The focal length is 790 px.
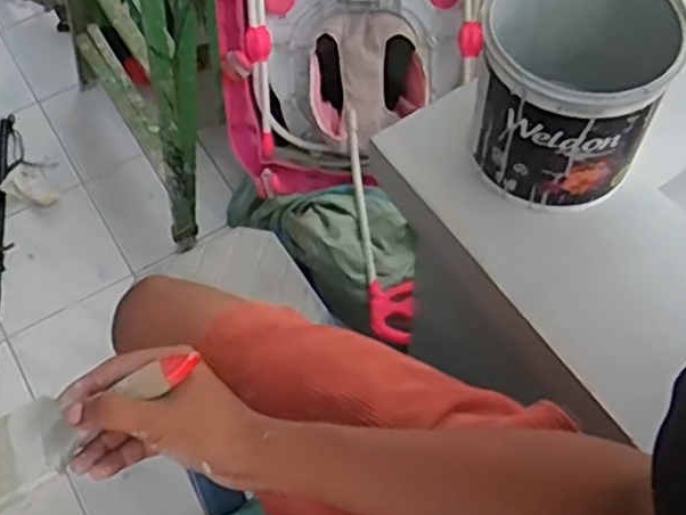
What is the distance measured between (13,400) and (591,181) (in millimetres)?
1317

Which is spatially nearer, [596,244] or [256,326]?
[256,326]

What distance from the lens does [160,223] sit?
2.19m

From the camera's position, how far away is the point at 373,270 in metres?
1.53

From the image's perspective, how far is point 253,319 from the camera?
0.63 m

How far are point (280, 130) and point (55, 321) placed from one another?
25.45 inches

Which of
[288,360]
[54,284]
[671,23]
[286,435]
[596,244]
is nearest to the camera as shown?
[286,435]

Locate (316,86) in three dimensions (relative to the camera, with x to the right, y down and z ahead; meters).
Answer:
(-0.055, -0.350, 1.613)

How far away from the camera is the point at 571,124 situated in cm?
70.2

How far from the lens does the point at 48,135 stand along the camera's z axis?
2017mm

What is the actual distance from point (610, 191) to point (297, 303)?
56.1 cm

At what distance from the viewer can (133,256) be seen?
2264 millimetres

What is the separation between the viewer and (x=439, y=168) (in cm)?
97.6

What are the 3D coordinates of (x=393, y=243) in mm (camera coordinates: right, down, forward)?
(100, -28, 1564)

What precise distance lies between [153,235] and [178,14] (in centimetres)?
93.3

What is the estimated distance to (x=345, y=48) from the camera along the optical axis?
5.228ft

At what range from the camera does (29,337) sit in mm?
1714

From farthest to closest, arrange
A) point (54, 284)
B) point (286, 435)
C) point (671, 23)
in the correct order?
point (54, 284) > point (671, 23) > point (286, 435)

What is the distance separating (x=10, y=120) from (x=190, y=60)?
78.6cm

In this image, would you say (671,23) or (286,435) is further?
(671,23)

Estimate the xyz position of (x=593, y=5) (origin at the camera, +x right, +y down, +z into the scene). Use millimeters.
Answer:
(245, -247, 770)

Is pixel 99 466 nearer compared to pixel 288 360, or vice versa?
pixel 99 466

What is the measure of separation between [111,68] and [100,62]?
0.126 feet
